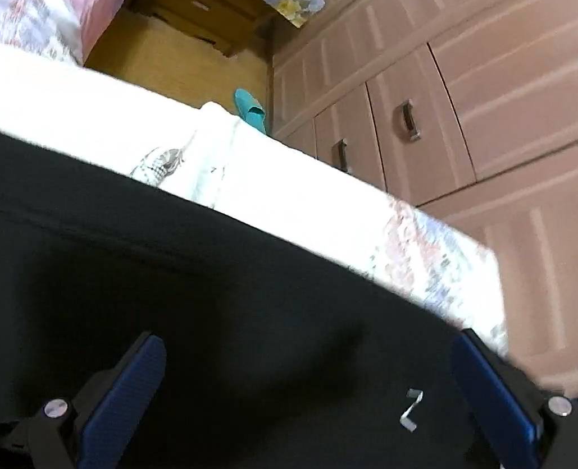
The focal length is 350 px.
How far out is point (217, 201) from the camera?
7.84 inches

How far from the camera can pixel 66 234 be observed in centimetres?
13.6

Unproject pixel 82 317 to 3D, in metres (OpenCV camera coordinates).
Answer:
(-0.092, 0.036, 0.133)

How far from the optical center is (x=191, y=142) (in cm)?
19.1

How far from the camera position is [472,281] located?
395 millimetres

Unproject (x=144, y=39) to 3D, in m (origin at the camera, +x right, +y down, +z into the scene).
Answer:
(-0.502, -0.664, 0.982)

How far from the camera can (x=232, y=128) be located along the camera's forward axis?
0.214m

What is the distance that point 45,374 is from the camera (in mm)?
115

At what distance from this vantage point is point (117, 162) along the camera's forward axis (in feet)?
0.529

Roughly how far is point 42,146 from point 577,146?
658 mm

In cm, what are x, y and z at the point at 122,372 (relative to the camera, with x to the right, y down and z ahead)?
(-4.7, 3.8, 8.4)

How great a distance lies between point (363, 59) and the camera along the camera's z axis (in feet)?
2.862

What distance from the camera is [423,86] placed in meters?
0.692

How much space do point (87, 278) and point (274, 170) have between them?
14.3cm

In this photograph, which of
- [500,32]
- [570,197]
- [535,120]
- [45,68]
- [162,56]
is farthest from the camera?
[162,56]

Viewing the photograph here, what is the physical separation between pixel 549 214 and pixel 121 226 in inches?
22.67

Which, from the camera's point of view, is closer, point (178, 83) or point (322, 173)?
point (322, 173)

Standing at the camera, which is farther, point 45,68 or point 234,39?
point 234,39

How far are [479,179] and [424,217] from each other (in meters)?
0.300

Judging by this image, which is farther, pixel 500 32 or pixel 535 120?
pixel 500 32

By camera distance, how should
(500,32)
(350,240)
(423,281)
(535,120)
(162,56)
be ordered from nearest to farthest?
(350,240) → (423,281) → (535,120) → (500,32) → (162,56)

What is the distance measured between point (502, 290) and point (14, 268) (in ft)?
1.991

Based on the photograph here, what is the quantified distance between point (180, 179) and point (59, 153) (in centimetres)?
6.8
